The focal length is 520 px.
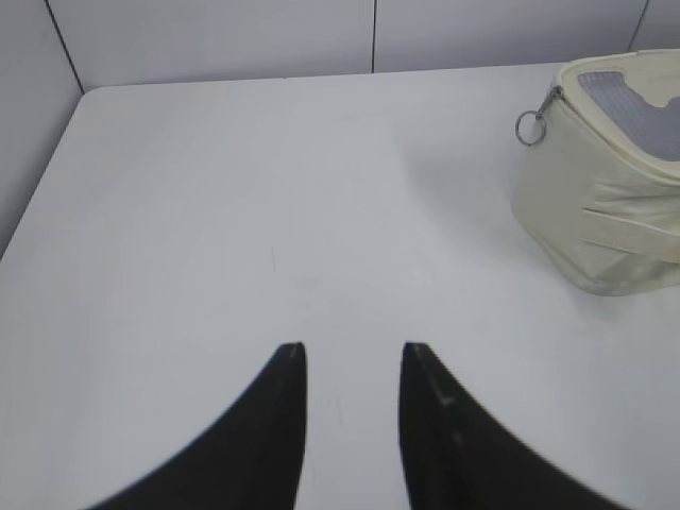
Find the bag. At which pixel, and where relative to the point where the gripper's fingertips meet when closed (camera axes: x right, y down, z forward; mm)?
[605,180], offset (192, -74, 265)

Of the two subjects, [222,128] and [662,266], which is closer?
[662,266]

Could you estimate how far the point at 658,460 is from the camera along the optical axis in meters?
0.35

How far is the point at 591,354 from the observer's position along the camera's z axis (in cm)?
40.7

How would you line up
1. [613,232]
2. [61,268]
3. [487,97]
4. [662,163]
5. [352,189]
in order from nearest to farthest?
[662,163], [613,232], [61,268], [352,189], [487,97]

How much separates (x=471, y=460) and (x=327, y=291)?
0.38 metres

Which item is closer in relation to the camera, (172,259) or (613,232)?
(613,232)

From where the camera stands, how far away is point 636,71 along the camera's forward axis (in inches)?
16.71

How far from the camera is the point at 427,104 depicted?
64.7 cm

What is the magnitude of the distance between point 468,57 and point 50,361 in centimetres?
63.1

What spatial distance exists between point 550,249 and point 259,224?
0.27 metres

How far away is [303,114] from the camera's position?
0.63 m

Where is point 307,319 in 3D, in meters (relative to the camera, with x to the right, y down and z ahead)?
(-0.026, 0.067, 0.428)

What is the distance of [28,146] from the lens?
56.2 centimetres

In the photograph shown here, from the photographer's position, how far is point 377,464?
1.143 feet

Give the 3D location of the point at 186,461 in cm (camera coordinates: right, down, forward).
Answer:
(-2.1, 3.1, 7.2)

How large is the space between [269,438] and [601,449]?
353 millimetres

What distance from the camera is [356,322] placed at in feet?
1.40
